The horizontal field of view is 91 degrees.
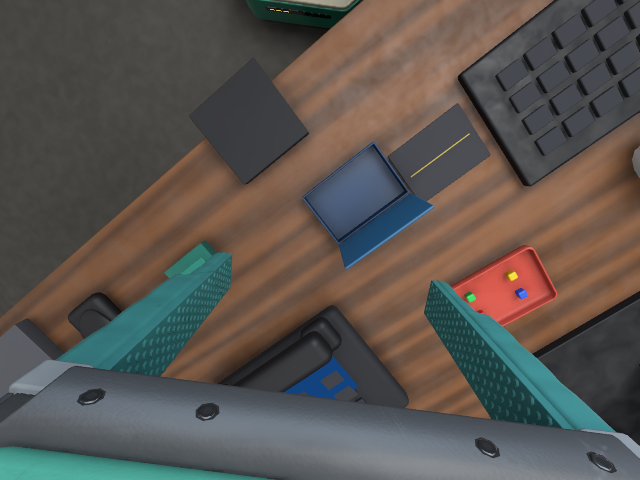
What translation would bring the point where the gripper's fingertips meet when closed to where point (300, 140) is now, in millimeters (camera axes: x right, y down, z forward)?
(-34, -173, 248)

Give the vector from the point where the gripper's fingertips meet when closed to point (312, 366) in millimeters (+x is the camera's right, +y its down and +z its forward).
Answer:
(-17, 151, 241)

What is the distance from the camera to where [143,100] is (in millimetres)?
1151

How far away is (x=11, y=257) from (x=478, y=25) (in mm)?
1777

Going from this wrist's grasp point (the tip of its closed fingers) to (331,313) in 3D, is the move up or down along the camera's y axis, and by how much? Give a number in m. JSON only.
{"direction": "down", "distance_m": 0.086}

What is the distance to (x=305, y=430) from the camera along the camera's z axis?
6.4cm

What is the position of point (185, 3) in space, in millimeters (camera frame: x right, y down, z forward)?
(-459, -808, 1074)

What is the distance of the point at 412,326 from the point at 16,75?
1.584 m

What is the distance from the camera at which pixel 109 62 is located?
1123 millimetres

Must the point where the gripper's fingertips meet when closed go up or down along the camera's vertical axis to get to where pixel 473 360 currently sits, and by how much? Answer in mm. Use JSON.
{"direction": "down", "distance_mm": 25}

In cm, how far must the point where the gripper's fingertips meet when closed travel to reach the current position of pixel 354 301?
32.5

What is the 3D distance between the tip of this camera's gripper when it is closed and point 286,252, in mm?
302

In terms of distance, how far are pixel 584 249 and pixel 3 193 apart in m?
1.840

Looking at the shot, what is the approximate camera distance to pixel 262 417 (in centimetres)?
6.5

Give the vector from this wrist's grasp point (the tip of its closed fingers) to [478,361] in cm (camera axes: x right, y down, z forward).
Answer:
(6.2, 2.4, -7.0)

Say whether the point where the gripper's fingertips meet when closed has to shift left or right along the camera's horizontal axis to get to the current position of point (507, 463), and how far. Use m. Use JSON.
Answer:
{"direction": "right", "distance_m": 0.031}

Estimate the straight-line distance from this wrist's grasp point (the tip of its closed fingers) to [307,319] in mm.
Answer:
341

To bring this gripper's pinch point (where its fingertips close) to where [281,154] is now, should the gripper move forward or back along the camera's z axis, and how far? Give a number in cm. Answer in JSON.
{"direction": "forward", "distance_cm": 24.0}

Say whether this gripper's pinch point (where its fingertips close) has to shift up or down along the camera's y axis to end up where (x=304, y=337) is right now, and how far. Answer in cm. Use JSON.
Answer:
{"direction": "down", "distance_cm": 11.3}

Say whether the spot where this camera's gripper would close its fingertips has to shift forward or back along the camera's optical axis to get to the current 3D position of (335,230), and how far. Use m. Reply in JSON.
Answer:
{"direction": "forward", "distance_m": 0.283}
